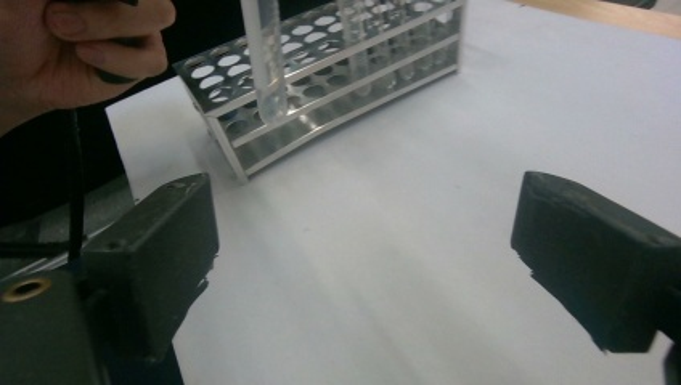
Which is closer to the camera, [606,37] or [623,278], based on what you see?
[623,278]

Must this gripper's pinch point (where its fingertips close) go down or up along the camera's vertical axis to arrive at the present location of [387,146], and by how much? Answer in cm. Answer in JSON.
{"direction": "up", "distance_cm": 4.5}

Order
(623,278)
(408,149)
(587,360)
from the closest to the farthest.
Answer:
1. (623,278)
2. (587,360)
3. (408,149)

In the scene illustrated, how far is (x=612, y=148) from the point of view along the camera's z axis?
0.252 meters

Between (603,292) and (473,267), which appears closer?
(603,292)

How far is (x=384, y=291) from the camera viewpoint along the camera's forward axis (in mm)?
206

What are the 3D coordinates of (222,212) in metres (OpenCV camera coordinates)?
(-0.092, 0.016, 0.274)

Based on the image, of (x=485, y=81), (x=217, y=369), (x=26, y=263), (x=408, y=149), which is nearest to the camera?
(x=217, y=369)

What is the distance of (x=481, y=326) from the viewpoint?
18.4 centimetres

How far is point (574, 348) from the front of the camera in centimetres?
16.9

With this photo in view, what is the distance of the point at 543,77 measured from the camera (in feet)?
1.061

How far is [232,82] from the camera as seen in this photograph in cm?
26.3

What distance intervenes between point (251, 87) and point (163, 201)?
194mm

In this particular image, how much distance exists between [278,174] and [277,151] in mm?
19

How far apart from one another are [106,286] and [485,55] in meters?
0.395

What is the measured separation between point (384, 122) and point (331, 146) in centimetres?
5.4

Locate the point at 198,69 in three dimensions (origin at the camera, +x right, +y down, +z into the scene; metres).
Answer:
(-0.117, -0.101, 0.287)

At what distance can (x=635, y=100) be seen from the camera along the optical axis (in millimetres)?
282

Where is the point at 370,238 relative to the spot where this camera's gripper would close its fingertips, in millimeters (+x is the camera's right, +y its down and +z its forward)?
(11, 24, 122)

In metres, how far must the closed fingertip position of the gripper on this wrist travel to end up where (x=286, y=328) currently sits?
0.121

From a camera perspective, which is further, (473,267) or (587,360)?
(473,267)

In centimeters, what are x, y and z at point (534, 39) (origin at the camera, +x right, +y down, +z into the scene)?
(20.9, -16.5, 37.3)

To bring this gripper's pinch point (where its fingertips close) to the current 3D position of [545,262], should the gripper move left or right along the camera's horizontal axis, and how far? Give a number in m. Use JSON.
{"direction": "right", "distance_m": 0.041}

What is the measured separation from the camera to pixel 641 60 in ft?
1.038

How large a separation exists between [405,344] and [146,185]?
0.851 ft

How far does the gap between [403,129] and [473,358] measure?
0.192 metres

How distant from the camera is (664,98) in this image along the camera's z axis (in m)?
0.278
